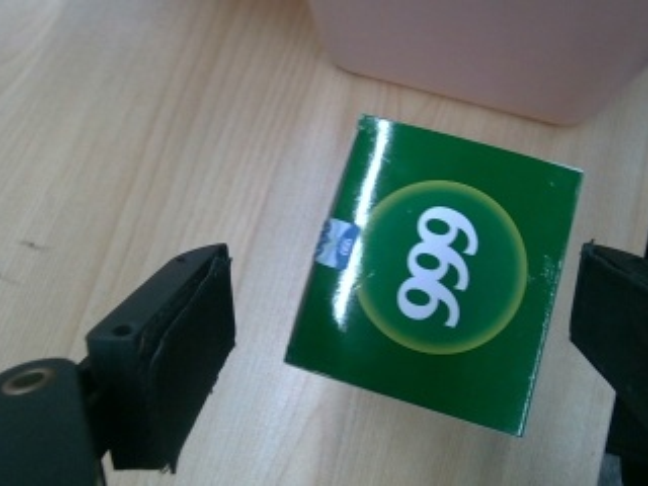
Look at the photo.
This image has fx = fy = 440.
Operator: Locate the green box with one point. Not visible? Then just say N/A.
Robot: (436, 272)
